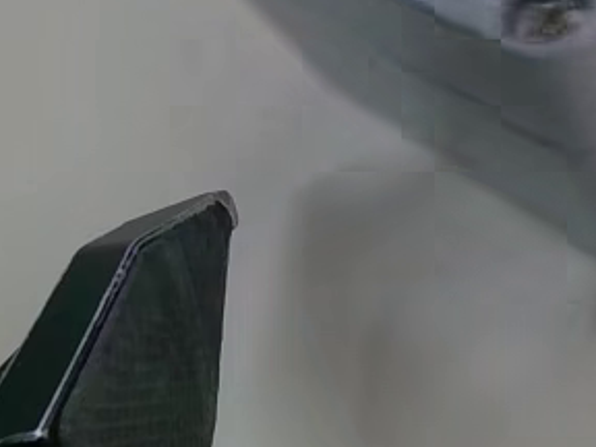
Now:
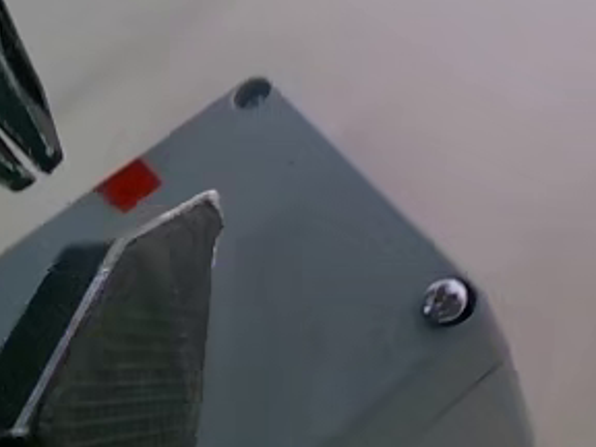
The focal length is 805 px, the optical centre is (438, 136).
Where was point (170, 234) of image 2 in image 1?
on the gripper
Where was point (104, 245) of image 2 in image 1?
on the gripper
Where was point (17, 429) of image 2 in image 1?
on the gripper
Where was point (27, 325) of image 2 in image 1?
on the gripper
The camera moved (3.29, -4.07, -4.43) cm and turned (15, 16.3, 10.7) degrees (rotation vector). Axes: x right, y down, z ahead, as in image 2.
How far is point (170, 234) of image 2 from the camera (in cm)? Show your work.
Match in image 1: it moves with the camera, so can't triangulate
Depth ≈ 9.4 cm
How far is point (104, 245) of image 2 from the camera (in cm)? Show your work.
Match in image 1: it moves with the camera, so can't triangulate
Depth ≈ 8.0 cm
